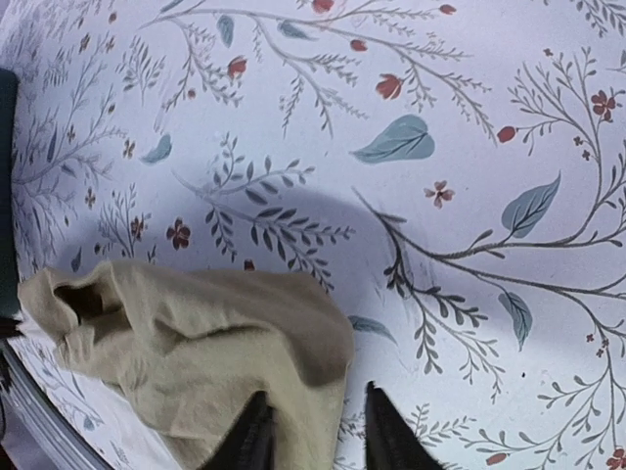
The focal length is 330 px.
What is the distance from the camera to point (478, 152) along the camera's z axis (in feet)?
0.392

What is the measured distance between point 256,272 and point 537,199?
12.1cm

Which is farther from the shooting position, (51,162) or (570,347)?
(51,162)

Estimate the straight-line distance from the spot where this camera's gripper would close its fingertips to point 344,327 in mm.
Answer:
33

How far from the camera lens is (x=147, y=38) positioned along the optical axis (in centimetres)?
17.3

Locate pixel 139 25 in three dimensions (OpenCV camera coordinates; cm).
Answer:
(-11.9, -14.1, 17.5)

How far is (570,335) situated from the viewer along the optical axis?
0.110 m

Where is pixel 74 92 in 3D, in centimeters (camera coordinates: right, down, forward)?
(-19.3, -11.3, 20.4)

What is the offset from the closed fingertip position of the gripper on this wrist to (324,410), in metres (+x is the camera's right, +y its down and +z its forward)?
(0.002, 0.017, 0.024)

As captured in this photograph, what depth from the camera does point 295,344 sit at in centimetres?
10.4

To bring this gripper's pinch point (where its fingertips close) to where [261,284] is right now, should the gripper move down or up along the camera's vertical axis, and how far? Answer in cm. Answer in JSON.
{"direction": "up", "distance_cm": 3.2}

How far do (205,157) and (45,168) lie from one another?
19.3cm

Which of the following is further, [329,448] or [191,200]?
[191,200]

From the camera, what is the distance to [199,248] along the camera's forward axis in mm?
167

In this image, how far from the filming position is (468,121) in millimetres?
120

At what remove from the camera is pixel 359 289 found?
0.462 ft

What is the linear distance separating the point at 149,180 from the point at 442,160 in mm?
156

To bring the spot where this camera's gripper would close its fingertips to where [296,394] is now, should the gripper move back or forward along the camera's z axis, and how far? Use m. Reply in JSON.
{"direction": "forward", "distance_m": 0.028}

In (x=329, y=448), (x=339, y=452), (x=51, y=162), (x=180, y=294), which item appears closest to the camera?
(x=180, y=294)

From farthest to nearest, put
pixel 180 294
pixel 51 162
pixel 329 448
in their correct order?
pixel 51 162 > pixel 329 448 > pixel 180 294

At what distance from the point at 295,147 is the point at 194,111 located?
65 mm

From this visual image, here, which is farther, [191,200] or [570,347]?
[191,200]

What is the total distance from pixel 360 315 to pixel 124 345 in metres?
0.128

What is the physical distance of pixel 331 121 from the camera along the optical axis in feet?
0.455

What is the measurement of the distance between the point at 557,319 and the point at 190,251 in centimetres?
18.0

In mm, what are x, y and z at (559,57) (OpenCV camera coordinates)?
(105, -75, 102)

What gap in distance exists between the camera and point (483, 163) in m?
0.119
